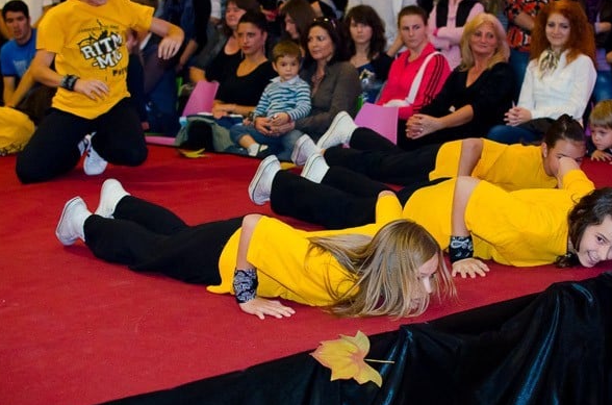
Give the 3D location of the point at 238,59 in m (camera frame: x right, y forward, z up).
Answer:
(-0.40, 6.82, 0.85)

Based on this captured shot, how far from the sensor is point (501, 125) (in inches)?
222

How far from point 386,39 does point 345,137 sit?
1.45 metres

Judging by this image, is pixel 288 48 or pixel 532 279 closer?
pixel 532 279

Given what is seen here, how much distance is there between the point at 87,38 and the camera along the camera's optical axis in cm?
549

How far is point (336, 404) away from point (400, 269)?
1.52 ft

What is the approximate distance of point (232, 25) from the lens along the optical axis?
22.8ft

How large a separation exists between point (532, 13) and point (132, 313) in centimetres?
381

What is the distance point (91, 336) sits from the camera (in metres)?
3.21

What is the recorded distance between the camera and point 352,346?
293 centimetres

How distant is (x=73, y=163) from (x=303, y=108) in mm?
1244

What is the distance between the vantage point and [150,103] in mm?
7535

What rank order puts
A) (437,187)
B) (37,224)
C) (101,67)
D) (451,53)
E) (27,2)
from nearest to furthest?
(437,187) → (37,224) → (101,67) → (451,53) → (27,2)

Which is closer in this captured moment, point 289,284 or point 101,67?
point 289,284

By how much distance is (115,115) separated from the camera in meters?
5.64

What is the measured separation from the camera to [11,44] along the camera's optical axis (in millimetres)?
7217

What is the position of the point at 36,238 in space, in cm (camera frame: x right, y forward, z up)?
(-104, 444, -14)

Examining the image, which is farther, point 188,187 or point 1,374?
point 188,187

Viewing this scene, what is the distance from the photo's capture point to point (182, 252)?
3713 mm

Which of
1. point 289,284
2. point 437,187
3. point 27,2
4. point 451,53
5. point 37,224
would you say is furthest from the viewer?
point 27,2

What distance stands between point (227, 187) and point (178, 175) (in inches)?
19.3

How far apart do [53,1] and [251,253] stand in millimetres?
6008

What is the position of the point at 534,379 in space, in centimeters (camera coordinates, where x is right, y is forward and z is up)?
(65, 328, -50)
